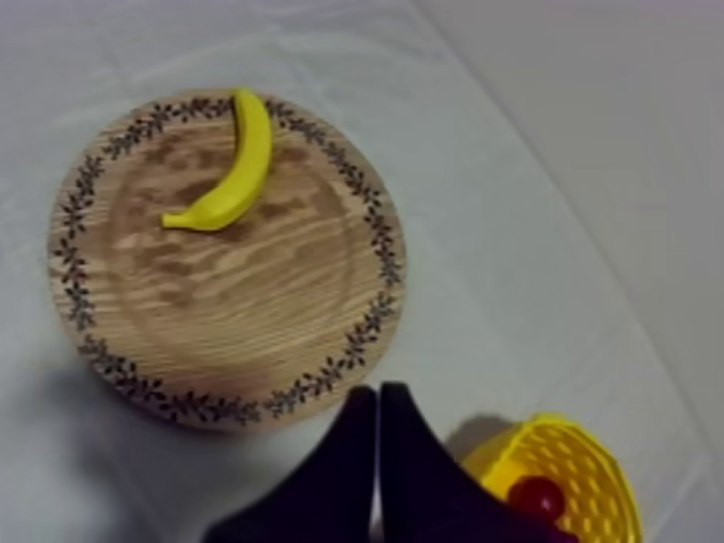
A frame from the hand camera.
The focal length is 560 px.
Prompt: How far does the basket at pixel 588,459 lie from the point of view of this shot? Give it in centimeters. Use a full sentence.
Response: Relative to the camera, the basket at pixel 588,459 sits at a depth of 41.9 centimeters.

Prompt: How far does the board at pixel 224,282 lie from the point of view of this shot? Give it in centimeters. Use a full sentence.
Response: Relative to the camera, the board at pixel 224,282 sits at a depth of 44.6 centimeters.

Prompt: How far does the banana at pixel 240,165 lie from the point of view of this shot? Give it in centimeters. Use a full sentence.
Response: Relative to the camera, the banana at pixel 240,165 sits at a depth of 45.1 centimeters.

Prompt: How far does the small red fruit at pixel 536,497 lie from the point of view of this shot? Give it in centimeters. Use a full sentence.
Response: Relative to the camera, the small red fruit at pixel 536,497 sits at a depth of 44.6 centimeters.

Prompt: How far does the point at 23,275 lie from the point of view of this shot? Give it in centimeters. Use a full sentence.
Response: Relative to the camera, the point at 23,275 sits at a depth of 38.7 centimeters.

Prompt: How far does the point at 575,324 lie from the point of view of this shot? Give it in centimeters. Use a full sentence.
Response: Relative to the camera, the point at 575,324 sits at a depth of 56.5 centimeters.

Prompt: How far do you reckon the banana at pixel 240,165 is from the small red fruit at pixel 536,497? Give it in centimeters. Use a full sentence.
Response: Measured point to point, the banana at pixel 240,165 and the small red fruit at pixel 536,497 are 38.0 centimeters apart.

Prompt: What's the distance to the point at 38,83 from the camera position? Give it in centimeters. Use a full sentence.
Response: In this image, the depth of the point at 38,83 is roughly 43.9 centimeters.

